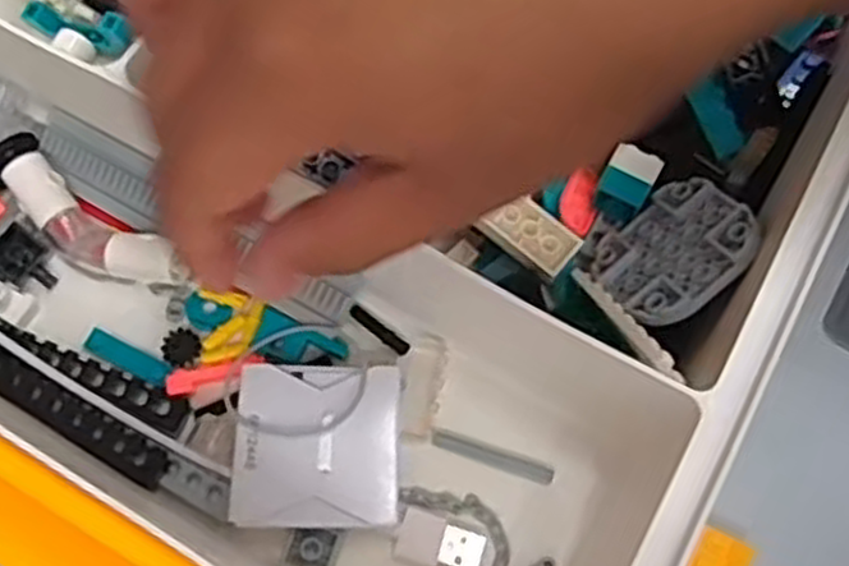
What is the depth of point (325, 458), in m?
0.284
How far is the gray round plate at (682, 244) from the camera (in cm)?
29.5
